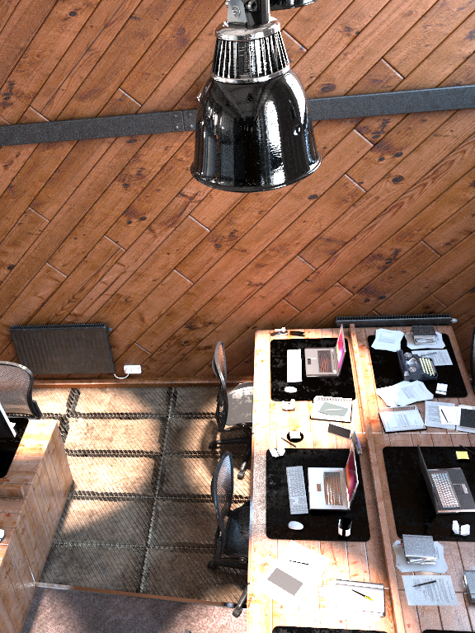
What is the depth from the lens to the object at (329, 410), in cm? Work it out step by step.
Edge pixels: (312, 408), (351, 412)
True size across the line of sight ~ 31.6 cm
Size in the image = sqrt((351 - 312)**2 + (412 - 408)**2) = 39 px
Focal length ~ 730 px
Depth = focal length * true size / size in the image = 730 * 31.6 / 39 = 591.5 cm
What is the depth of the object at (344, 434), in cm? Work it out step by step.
Edge pixels: (328, 424), (362, 448)
True size across the line of sight ~ 31.6 cm
Size in the image = sqrt((362 - 328)**2 + (448 - 424)**2) = 42 px
Depth = focal length * true size / size in the image = 730 * 31.6 / 42 = 549.2 cm
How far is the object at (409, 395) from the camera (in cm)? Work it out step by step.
Edge pixels: (385, 389), (433, 397)
True size across the line of sight ~ 39.0 cm
Size in the image = sqrt((433 - 385)**2 + (397 - 389)**2) = 49 px
Depth = focal length * true size / size in the image = 730 * 39.0 / 49 = 581.0 cm
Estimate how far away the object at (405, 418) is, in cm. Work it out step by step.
Edge pixels: (381, 422), (421, 417)
True size across the line of sight ~ 31.6 cm
Size in the image = sqrt((421 - 381)**2 + (422 - 417)**2) = 40 px
Depth = focal length * true size / size in the image = 730 * 31.6 / 40 = 576.7 cm
